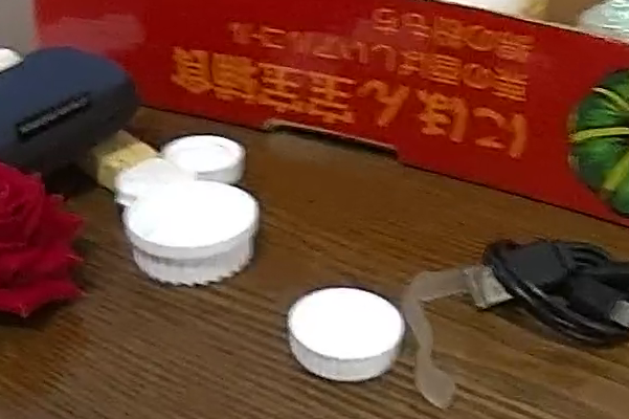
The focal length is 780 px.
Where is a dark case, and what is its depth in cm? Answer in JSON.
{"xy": [38, 114], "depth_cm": 25.7}
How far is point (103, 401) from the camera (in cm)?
19.8
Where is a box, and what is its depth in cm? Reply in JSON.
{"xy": [555, 114], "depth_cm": 25.9}
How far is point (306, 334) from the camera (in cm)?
20.5
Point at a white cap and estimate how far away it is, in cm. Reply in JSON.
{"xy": [345, 332], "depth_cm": 20.4}
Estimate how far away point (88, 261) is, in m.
0.249
